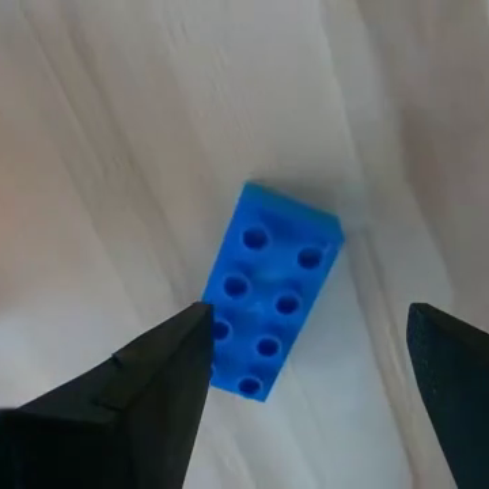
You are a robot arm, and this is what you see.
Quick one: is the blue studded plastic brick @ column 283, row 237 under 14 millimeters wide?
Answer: No.
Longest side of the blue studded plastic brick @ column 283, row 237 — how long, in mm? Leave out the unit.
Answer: 65
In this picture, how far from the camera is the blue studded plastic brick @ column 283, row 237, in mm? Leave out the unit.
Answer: 134
